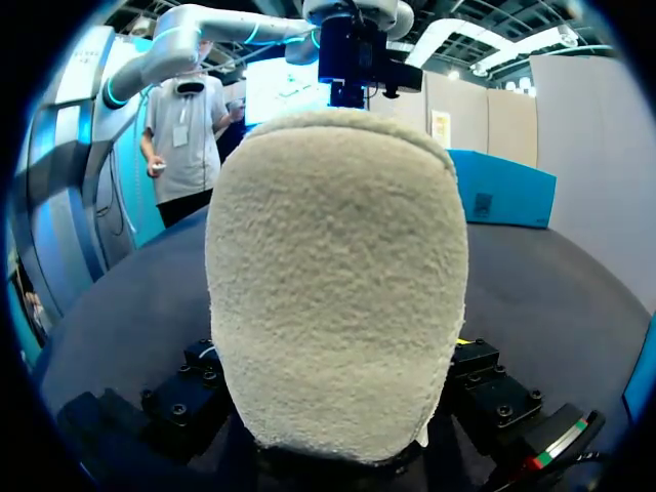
depth of point [259, 86] (cm): 136.9
depth of point [224, 211] (cm): 4.6
depth of point [195, 274] (cm): 21.2
depth of point [252, 142] (cm): 4.5
depth of point [478, 103] (cm): 165.4
depth of point [465, 165] (cm): 34.6
point [485, 190] z-depth (cm): 34.0
